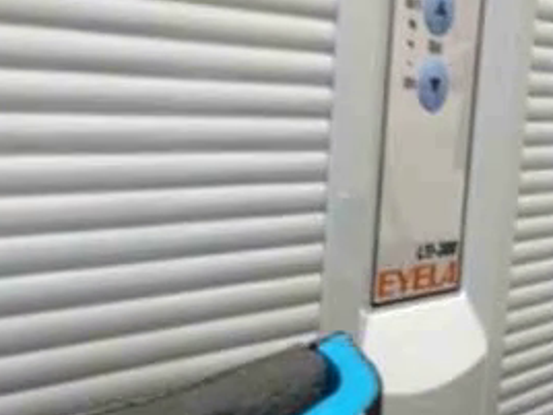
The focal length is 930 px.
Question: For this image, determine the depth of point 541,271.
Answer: 29cm

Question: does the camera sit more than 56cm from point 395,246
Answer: No

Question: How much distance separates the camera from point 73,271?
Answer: 17cm

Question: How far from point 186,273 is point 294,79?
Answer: 5cm

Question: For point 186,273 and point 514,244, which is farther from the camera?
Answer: Point 514,244

